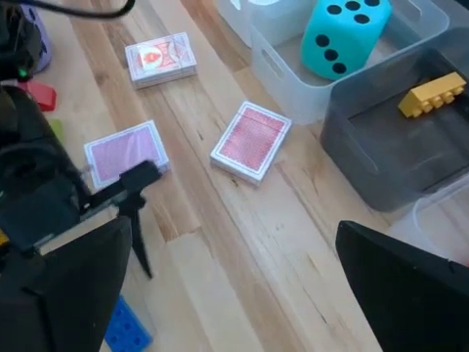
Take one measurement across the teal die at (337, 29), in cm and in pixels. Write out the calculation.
Physical size: about 7.8 cm
Endpoints: (311, 16), (372, 47)
Apparent size = sqrt((372 - 311)^2 + (47 - 16)^2) = 68 px
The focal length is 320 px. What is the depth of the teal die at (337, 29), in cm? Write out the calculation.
Depth = focal length * physical size / apparent size = 320 * 7.8 / 68 = 36.7 cm
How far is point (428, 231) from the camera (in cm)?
34.0
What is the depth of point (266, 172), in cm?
37.2
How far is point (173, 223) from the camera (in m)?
0.36
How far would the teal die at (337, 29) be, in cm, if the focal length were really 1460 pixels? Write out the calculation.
Depth = focal length * physical size / apparent size = 1460 * 7.8 / 68 = 167.5 cm
